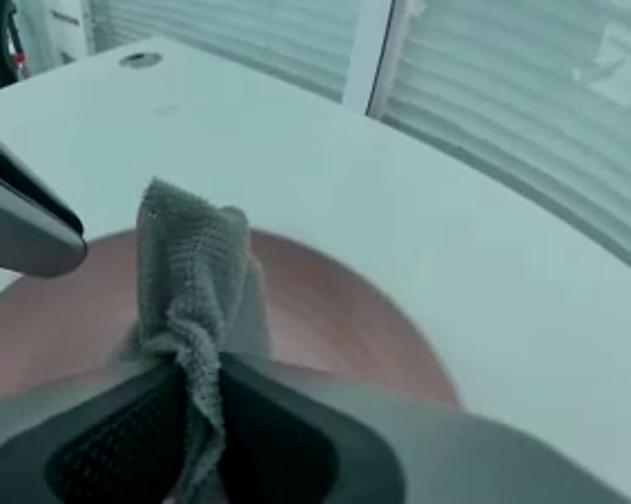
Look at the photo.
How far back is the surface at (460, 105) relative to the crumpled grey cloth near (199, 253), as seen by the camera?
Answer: about 0.222 meters
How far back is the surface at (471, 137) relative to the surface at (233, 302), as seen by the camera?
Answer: about 0.228 meters
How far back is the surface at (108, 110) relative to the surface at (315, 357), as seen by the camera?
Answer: about 0.125 meters
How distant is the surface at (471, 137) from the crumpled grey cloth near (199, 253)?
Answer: about 0.329 meters
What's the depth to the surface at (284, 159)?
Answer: about 0.297 meters
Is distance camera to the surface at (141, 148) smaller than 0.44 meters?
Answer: yes
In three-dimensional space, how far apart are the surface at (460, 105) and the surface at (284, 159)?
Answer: about 0.189 meters
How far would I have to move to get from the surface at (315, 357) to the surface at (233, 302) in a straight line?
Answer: about 0.086 meters
